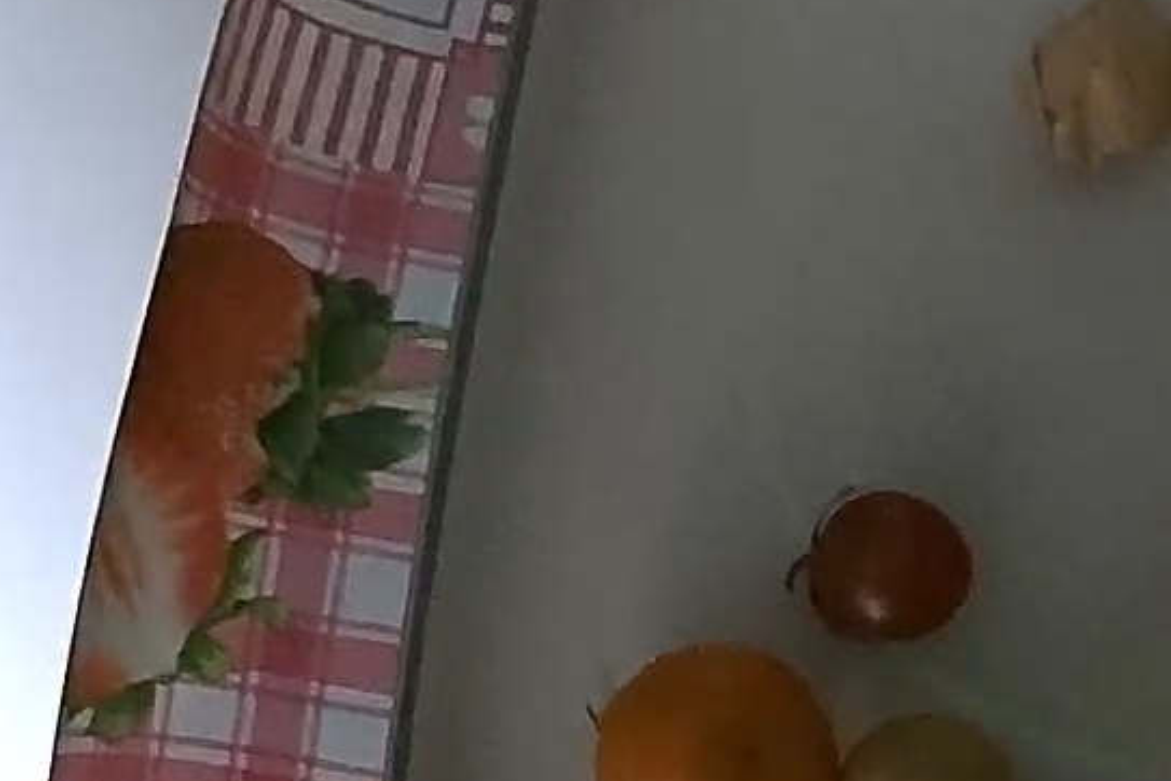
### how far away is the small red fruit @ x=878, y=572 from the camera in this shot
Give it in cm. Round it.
20 centimeters

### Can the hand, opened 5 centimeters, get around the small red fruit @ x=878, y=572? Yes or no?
yes

